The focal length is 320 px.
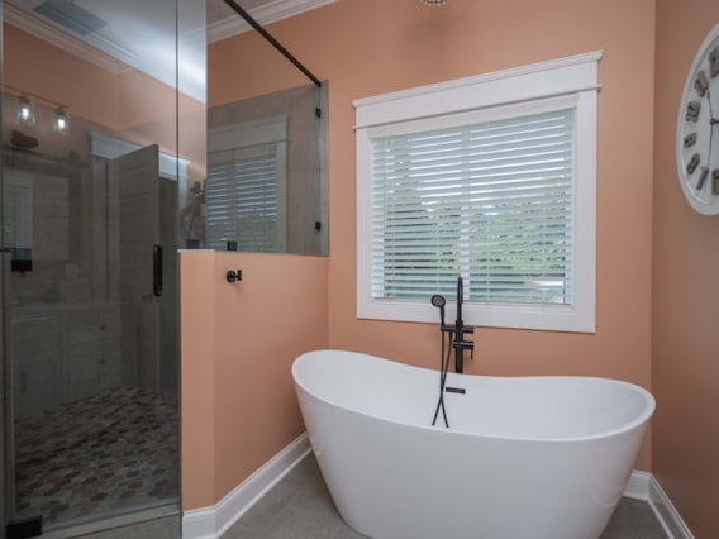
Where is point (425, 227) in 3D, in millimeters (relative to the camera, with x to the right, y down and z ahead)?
(430, -277, 2074)

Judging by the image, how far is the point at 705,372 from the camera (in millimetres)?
1202

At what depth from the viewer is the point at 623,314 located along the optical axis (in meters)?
1.66

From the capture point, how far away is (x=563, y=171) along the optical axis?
5.82 feet

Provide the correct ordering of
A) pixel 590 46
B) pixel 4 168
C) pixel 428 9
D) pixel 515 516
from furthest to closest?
pixel 428 9 > pixel 590 46 > pixel 4 168 > pixel 515 516

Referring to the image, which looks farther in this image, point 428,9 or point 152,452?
point 428,9

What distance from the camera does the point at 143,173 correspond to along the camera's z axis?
176cm

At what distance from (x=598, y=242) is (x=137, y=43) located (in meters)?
2.74

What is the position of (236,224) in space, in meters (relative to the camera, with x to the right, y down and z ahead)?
(-0.66, -0.24, 1.68)

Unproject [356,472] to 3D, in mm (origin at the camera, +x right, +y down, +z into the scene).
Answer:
(-14, 845, 1329)

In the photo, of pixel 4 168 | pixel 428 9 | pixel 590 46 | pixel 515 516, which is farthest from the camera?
pixel 428 9

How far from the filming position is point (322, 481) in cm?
177

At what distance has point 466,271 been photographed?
1.98 metres

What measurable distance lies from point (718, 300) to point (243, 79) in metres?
2.43

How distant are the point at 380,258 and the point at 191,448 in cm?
146

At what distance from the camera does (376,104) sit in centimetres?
212

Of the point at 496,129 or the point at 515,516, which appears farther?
the point at 496,129

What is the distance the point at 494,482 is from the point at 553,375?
0.93 m

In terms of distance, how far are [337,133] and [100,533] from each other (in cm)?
246

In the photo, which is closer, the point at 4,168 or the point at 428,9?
the point at 4,168

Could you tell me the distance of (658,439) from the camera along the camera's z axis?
158 centimetres

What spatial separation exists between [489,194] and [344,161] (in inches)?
38.6

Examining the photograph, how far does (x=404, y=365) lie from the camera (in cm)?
191
